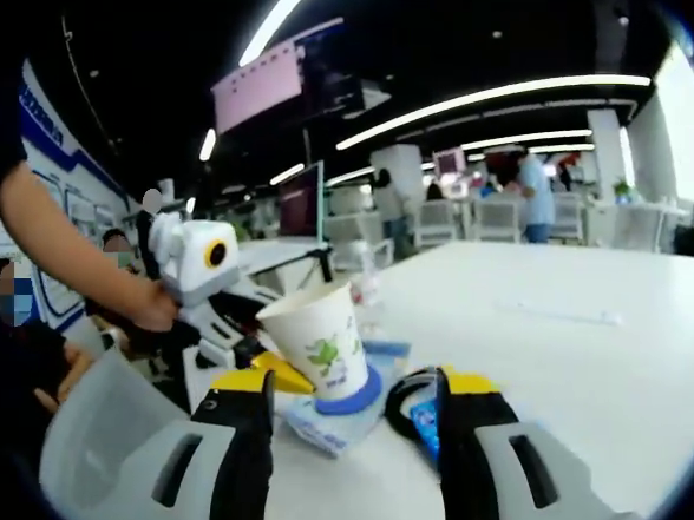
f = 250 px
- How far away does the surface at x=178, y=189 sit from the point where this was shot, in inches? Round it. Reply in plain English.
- In this image, the depth of the surface at x=178, y=189 is roughly 154 in.
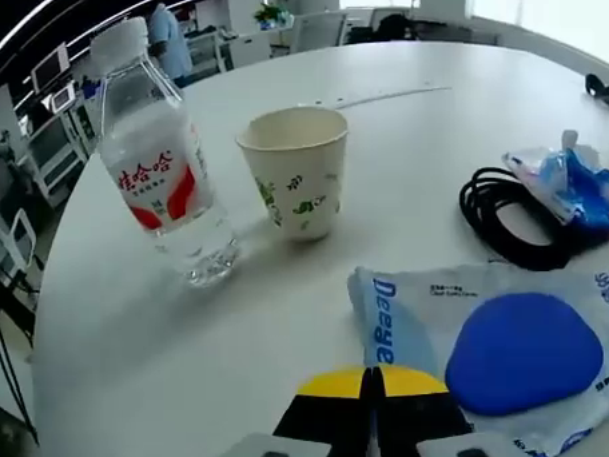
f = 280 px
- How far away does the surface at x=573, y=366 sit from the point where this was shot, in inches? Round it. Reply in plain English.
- In this image, the depth of the surface at x=573, y=366 is roughly 4 in.
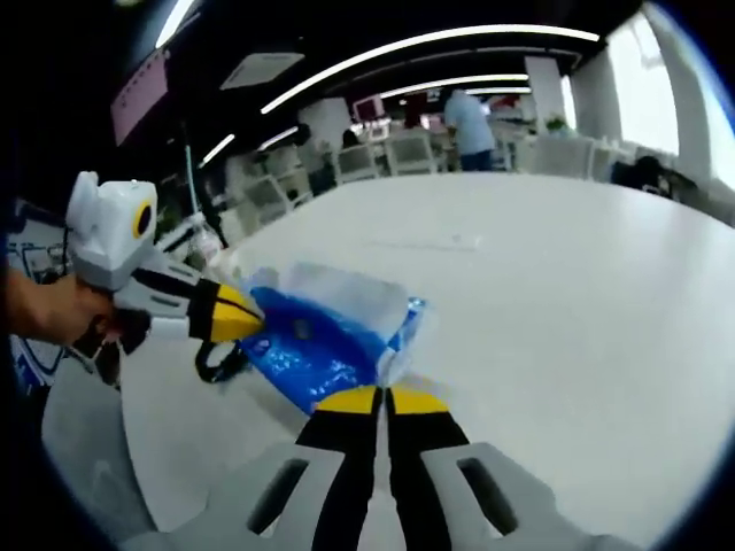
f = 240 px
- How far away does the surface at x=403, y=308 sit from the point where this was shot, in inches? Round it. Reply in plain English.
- In this image, the depth of the surface at x=403, y=308 is roughly 5 in.
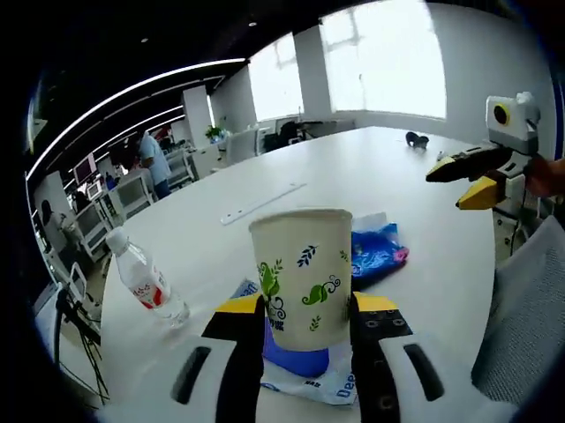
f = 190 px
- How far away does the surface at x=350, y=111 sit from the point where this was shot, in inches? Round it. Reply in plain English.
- In this image, the depth of the surface at x=350, y=111 is roughly 92 in.
